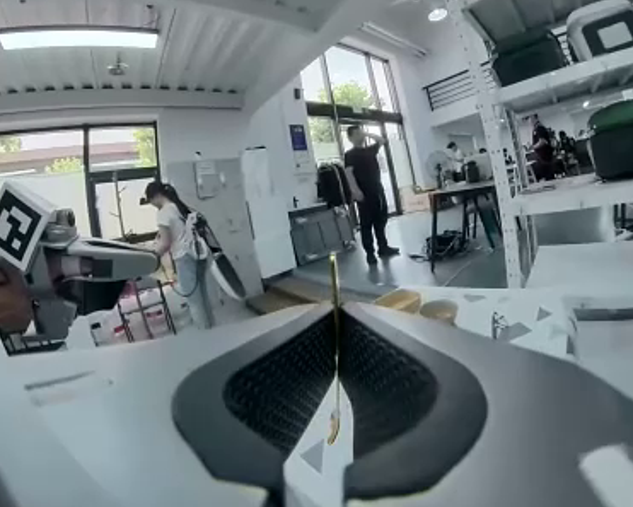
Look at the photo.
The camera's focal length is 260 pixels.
For point (434,70) and point (401,267), whose distance to the camera is larger?
Answer: Point (434,70)
I want to know how far point (113,284) is from point (401,267).
Answer: 261 cm
I want to know how far point (400,118) is from the camera.
Answer: 575 cm
For this image, determine the depth of point (374,176).
Answer: 275 cm
Which is the more distant of point (113,284) and point (500,62)?
Answer: Point (500,62)
depth from camera for point (476,190)
Answer: 179 cm
How far does point (400,118) sit from point (500,62)?
Answer: 593 cm
